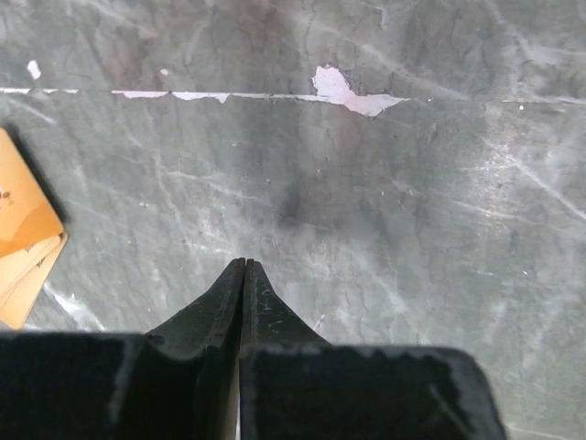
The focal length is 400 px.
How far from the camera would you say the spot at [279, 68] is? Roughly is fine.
15 cm

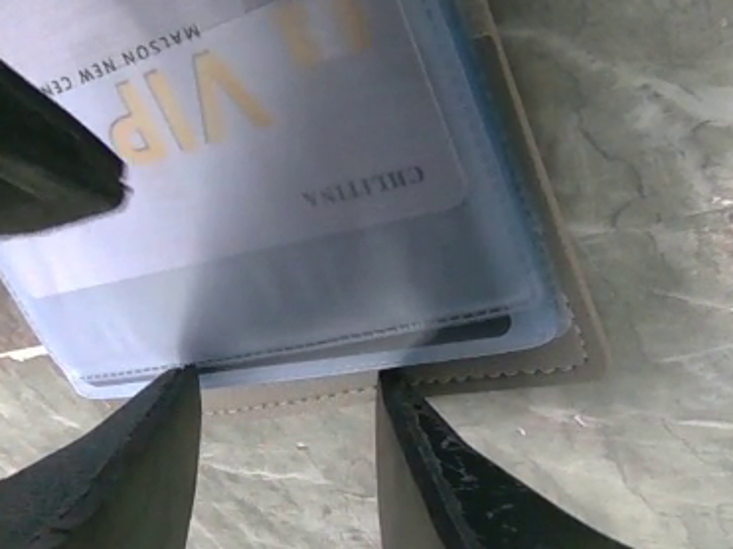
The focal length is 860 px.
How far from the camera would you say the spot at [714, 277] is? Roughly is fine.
12 cm

